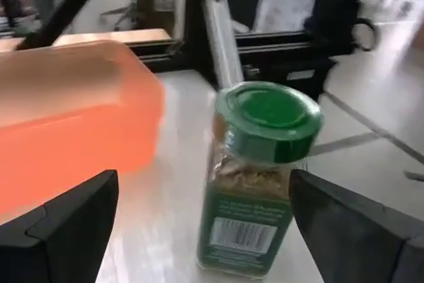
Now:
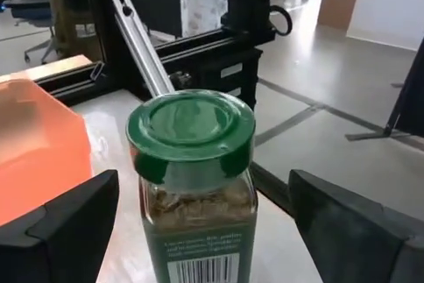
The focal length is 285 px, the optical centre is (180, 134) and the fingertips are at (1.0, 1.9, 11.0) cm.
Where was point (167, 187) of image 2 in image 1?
[236, 154]
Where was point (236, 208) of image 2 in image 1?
[284, 189]
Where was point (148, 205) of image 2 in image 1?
[213, 166]
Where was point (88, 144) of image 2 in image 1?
[161, 110]
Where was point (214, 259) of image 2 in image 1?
[254, 226]
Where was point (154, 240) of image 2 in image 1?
[211, 194]
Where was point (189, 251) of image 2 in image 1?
[237, 213]
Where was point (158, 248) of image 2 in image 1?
[211, 202]
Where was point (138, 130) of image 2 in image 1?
[226, 102]
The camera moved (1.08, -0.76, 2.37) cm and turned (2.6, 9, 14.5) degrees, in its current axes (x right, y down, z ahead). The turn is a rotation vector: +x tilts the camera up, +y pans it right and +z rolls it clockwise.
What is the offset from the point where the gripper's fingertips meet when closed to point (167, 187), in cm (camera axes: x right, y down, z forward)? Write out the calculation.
Same point in image 1: (236, 154)
Lens distortion: small
Without the rotation = (236, 154) rotated by (-2.6, -9, -14.5) degrees = (196, 158)
Shift in x = 196 − 167 = 29 px
Pixels from centre = 196 − 180 = 16 px
Depth = (focal length × move right − pixels from centre × move ahead) / shift = (285 × 1.08 − 16 × 2.37) / 29 = (307.8 − 37.92) / 29 = 269.88 / 29 = 9.3 cm
Right of the camera = (x − centre x) × depth / focal length = (167 − 180) × 9.3 / 285 = -0.4 cm
Down from the camera = (y − centre y) × depth / focal length = (187 − 134) × 9.3 / 285 = 1.7 cm
Offset = (right, down, depth) − fingertips = (-0.4, 1.7, 9.3) − (1.0, 1.9, 11.0) = (-1.4, -0.2, -1.7) cm
If I closed now, would that point be between the fingertips? yes
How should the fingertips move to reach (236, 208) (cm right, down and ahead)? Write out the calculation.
Same point in image 1: (284, 189)
Lens distortion: small
Without the rotation = (284, 189) rotated by (-2.6, -9, -14.5) degrees = (248, 178)
Shift in y = 178 − 208 = -30 px
Pixels from centre = 178 − 134 = 44 px
Depth = (focal length × move down − pixels from centre × move ahead) / shift = (285 × (-0.76) − 44 × 2.37) / (-30) = (-216.6 − 104.28) / (-30) = -320.88 / (-30) = 10.7 cm
Right of the camera = (x − centre x) × depth / focal length = (236 − 180) × 10.7 / 285 = 2.1 cm
Down from the camera = (y − centre y) × depth / focal length = (208 − 134) × 10.7 / 285 = 2.8 cm
Offset = (right, down, depth) − fingertips = (2.1, 2.8, 10.7) − (1.0, 1.9, 11.0) = (1.1, 0.9, -0.3) cm
If I closed now, would that point be between the fingertips? yes
